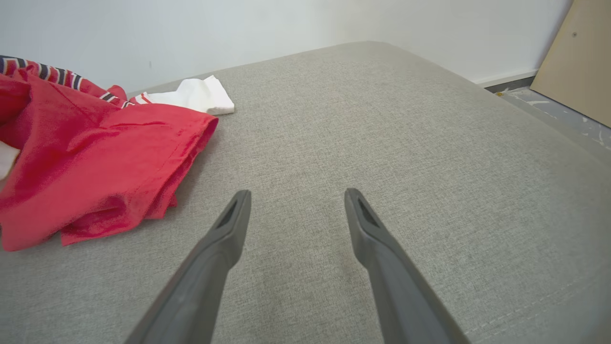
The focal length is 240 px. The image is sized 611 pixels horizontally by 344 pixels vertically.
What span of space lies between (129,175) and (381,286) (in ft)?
0.615

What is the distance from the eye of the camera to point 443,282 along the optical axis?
14.2 cm

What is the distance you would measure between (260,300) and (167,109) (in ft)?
0.632

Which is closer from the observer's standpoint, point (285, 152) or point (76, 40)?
point (285, 152)

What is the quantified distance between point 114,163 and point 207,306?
17.6 centimetres

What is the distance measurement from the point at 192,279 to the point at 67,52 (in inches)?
27.83

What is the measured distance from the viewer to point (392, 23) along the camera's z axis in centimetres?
60.1

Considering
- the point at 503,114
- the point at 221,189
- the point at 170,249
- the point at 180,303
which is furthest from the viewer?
the point at 503,114

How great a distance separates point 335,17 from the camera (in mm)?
563

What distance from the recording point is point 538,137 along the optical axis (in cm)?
20.8

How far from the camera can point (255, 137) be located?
23.3cm

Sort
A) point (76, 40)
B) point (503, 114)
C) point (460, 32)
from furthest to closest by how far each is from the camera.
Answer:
point (460, 32) → point (76, 40) → point (503, 114)

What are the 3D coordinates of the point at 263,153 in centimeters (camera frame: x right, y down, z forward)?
(-4.0, -3.4, 21.8)

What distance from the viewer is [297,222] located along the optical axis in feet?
0.563

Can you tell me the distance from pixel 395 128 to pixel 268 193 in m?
0.138

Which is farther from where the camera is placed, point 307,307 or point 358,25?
point 358,25

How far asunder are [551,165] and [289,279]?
0.762 ft

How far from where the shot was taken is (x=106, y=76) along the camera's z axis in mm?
520

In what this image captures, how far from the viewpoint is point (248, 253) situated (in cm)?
16.1

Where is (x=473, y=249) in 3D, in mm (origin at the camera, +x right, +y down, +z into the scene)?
(110, 39, 151)

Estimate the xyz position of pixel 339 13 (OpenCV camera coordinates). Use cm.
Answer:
(8.1, -42.8, 55.8)

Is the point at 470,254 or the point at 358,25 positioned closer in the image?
the point at 470,254

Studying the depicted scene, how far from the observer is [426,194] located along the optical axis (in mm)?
177
